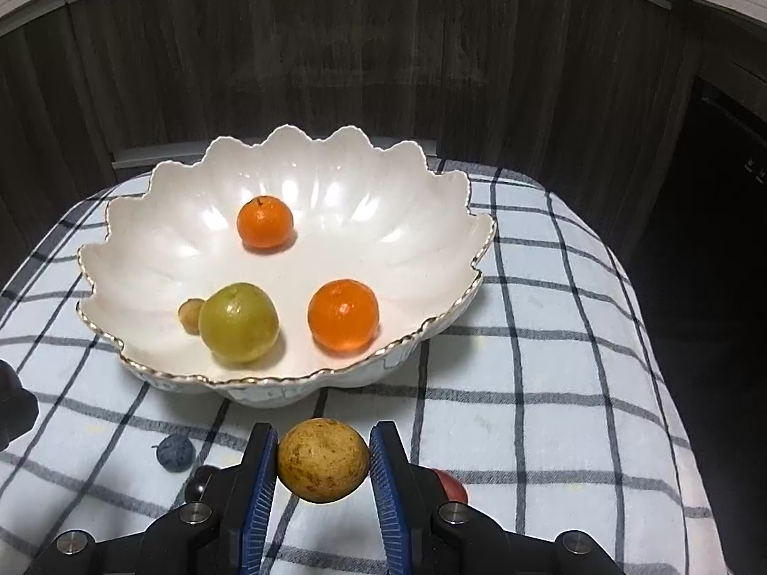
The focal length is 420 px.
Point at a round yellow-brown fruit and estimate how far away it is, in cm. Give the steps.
Location: (323, 458)
Opposite edges: (324, 417), (324, 504)
Span in the image = 504 - 417 = 87 px
Physical span: about 2.5 cm
Distance from the camera = focal length * physical span / span in the image = 420 * 2.5 / 87 = 12.1 cm
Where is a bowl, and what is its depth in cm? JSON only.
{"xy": [155, 193], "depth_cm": 33.2}
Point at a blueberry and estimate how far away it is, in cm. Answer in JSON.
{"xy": [176, 453], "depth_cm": 21.7}
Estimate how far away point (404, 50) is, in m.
0.492
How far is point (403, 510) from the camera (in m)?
0.075
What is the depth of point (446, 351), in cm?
26.7
